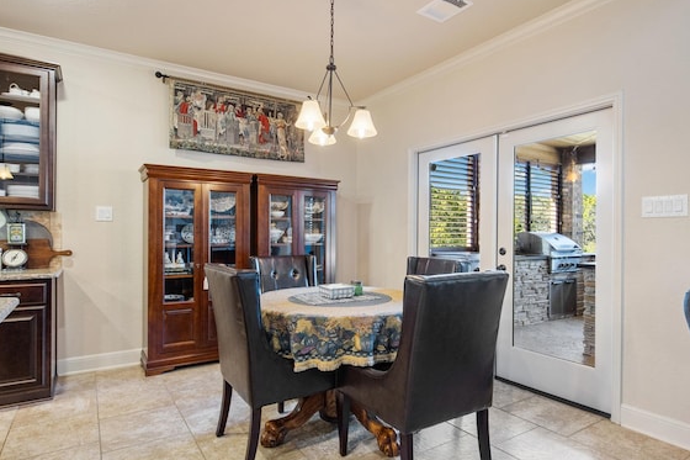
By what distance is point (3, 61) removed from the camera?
9.13 feet

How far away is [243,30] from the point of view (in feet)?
10.0

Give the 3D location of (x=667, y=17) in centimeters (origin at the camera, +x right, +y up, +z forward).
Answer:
(178, 117, 232)

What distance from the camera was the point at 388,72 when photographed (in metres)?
3.85

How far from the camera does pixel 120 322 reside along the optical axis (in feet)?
11.3

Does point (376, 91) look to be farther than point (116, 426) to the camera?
Yes

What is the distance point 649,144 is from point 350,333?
79.5 inches

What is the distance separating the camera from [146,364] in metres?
3.21

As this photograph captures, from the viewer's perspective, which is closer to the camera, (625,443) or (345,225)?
(625,443)

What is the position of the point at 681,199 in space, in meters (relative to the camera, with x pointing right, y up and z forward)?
(1.81, 0.16, 2.23)

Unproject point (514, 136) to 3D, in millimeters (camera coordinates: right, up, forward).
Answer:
(1285, 710, 3138)

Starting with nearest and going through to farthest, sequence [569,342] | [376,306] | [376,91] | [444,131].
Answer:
[376,306] < [569,342] < [444,131] < [376,91]

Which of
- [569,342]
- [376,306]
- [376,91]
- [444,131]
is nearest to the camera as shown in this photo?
[376,306]

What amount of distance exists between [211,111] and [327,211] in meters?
1.45

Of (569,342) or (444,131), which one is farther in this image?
(444,131)

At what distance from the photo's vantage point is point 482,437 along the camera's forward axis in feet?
6.02

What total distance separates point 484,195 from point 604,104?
103 centimetres

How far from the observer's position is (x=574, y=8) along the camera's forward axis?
2691 mm

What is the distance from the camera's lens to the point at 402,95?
13.6ft

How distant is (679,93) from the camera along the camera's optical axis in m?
2.26

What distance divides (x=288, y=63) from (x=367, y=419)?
297 centimetres

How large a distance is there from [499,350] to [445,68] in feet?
7.98

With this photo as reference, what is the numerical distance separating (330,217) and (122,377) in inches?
89.6
